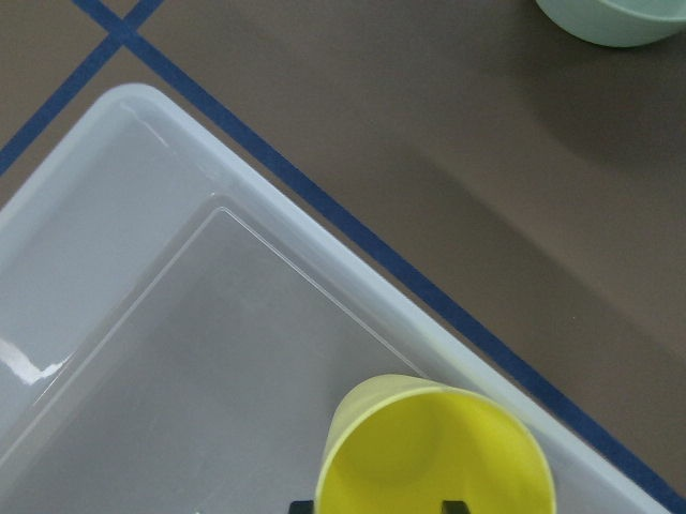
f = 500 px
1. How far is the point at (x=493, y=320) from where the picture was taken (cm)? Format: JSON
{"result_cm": 24.6}
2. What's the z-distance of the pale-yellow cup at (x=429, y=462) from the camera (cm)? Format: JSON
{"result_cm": 23.2}
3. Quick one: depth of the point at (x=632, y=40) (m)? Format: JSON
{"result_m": 0.241}
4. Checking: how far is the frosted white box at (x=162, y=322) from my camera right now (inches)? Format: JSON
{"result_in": 9.8}
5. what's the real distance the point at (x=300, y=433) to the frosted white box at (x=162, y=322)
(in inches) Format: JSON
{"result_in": 3.4}
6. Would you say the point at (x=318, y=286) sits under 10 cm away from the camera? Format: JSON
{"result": false}
